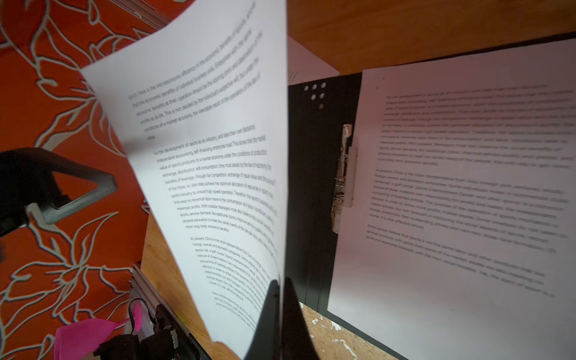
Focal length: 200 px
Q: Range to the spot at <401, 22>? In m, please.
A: Roughly 0.245m.
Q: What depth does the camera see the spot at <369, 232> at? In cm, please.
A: Roughly 24.4cm.
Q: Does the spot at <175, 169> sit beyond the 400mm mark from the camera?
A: No.
